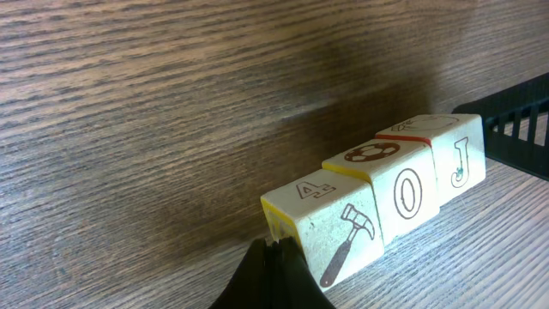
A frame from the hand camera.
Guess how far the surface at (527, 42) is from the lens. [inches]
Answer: 6.7 in
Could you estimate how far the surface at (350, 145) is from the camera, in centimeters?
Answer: 12.4 cm
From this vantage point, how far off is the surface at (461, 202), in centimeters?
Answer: 16.1 cm
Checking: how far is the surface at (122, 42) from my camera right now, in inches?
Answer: 3.3 in
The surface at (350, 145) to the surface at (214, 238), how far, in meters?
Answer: 0.069 m
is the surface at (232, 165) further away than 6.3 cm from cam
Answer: Yes
